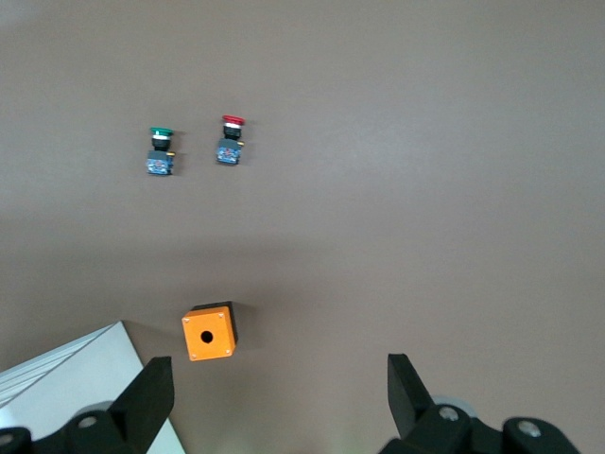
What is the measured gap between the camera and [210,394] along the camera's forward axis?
69.6 cm

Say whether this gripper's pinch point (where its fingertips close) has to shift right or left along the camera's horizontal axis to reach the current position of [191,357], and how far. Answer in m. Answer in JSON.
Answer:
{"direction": "left", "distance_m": 0.183}

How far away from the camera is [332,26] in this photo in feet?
2.01

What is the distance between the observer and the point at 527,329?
0.67 m

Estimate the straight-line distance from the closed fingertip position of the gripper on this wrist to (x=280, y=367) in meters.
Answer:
0.56

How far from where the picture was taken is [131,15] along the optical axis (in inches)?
24.32

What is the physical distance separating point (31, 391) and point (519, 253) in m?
0.76

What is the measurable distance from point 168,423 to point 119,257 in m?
0.33

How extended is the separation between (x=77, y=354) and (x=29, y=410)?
113 millimetres

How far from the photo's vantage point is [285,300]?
0.67m

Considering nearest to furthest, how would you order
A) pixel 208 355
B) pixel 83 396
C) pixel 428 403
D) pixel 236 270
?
1. pixel 428 403
2. pixel 83 396
3. pixel 208 355
4. pixel 236 270

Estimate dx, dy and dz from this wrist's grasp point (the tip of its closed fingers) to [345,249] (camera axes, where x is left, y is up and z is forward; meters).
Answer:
(-0.084, 0.023, 0.494)

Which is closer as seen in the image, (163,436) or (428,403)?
(428,403)

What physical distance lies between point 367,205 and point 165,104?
15.52 inches

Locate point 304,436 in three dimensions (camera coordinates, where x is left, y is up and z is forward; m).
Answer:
(0.000, -0.402, 0.703)

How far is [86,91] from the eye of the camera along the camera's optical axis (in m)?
0.63

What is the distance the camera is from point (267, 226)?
65.6 cm

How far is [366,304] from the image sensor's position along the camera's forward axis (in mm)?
669

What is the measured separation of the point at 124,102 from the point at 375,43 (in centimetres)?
44.6

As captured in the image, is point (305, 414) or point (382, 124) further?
point (305, 414)

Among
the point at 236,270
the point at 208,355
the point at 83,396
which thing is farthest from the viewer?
the point at 236,270

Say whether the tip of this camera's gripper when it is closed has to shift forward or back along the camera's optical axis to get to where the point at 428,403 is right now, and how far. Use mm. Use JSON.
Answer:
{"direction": "back", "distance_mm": 48}

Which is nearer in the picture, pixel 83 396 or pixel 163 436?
pixel 83 396

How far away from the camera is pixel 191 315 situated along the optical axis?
0.62 metres

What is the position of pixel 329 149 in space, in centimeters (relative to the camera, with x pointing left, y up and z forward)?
(-4.3, 13.7, 63.8)

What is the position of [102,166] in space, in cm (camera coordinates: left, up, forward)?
(36.1, 11.0, 64.8)

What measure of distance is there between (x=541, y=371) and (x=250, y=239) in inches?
23.35
